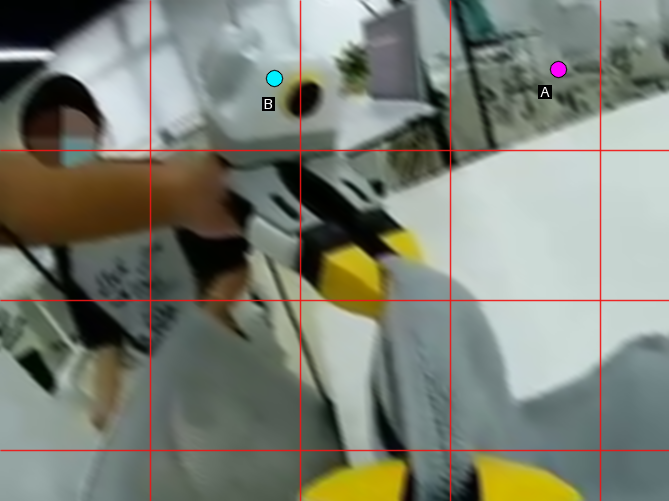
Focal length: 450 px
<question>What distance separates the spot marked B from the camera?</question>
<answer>25.3cm</answer>
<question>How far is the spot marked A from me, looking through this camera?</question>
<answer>305.4cm</answer>
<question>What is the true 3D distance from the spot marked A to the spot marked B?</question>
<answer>355.1cm</answer>
